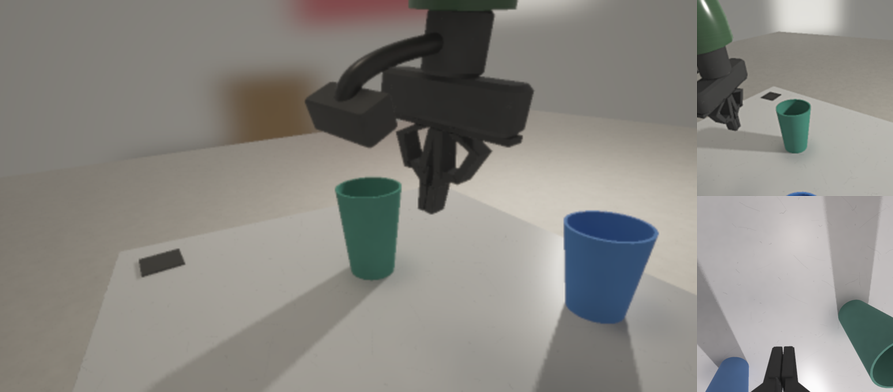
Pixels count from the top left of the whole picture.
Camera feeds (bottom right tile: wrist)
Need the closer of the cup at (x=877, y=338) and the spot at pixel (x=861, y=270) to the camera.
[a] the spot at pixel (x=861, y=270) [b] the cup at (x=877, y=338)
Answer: [b] the cup at (x=877, y=338)
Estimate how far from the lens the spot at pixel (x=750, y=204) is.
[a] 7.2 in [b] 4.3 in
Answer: [a] 7.2 in
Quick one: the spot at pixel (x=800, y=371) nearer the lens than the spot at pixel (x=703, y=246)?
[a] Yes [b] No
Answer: [b] No
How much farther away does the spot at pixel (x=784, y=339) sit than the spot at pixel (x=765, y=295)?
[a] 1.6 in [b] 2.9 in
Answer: [a] 1.6 in
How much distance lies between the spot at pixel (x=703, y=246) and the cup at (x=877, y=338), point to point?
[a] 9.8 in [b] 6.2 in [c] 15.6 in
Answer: [a] 9.8 in
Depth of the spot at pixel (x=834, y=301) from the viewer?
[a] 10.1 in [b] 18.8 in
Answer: [a] 10.1 in
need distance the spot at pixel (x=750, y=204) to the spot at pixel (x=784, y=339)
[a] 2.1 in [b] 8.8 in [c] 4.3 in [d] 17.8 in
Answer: [b] 8.8 in
